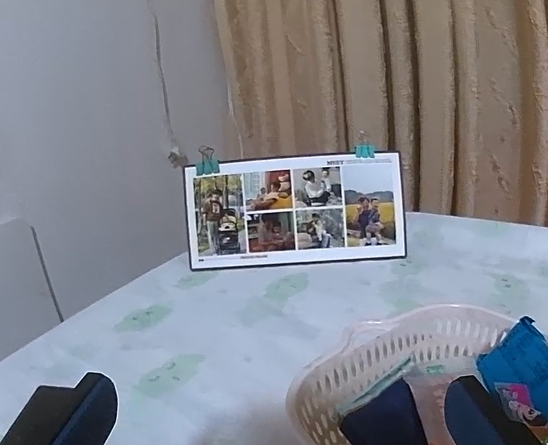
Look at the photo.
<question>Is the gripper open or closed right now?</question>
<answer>It is open.</answer>
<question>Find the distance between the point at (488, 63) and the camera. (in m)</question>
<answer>0.842 m.</answer>
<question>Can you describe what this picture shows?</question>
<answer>A board of family photos with binder clips stands on a pale patterned surface near a wall and brown curtains, with a slotted plastic basket of packaged items in front and two dark gripper tips at the bottom edge.</answer>
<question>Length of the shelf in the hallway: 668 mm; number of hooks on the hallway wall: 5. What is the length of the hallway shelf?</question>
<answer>668 mm</answer>
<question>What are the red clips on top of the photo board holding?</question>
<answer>The clips are teal, not red; they hold the photo board.</answer>
